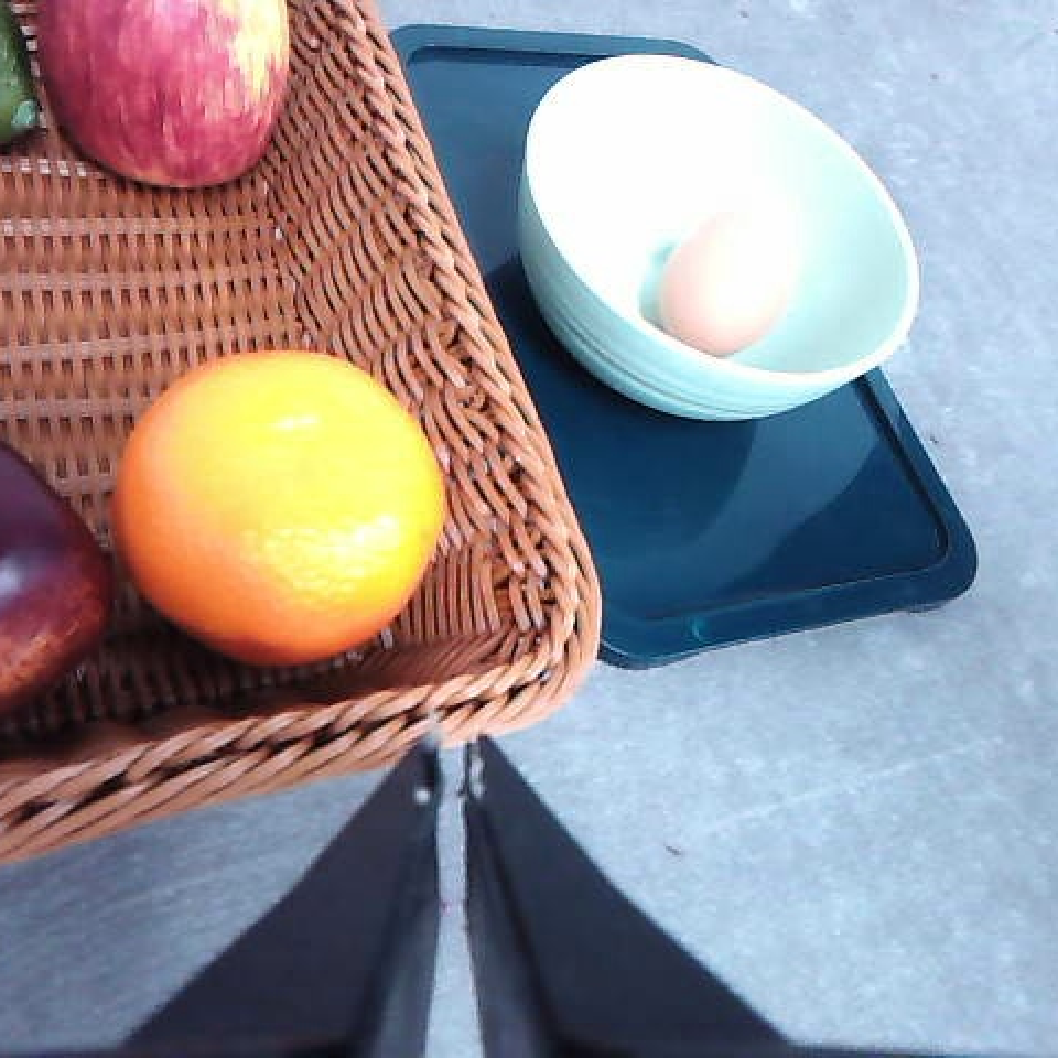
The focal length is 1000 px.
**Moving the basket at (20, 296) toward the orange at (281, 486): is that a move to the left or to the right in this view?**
right

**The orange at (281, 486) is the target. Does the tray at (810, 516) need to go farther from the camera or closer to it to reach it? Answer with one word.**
closer

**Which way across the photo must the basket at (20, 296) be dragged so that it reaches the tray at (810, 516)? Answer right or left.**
right

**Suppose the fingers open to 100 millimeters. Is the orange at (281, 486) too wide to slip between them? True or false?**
False

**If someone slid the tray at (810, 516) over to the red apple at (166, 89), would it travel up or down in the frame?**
up

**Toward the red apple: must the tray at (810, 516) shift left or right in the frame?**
left

